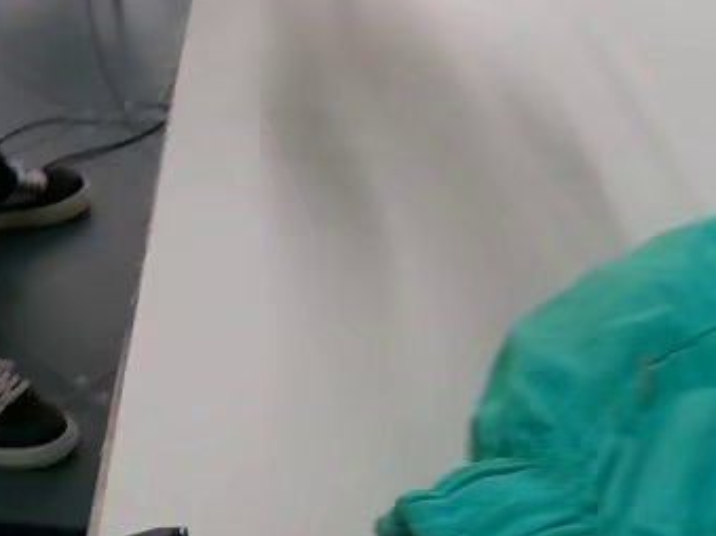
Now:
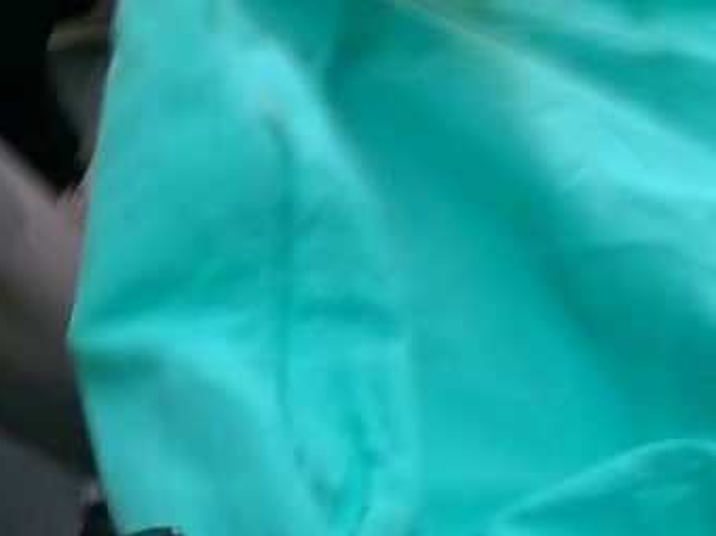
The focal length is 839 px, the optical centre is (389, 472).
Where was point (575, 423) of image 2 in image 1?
out of view
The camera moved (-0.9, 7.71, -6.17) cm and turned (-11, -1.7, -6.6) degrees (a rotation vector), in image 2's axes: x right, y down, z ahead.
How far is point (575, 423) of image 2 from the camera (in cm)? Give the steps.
Match in image 1: out of view, so can't triangulate
Estimated depth ~ 15.9 cm
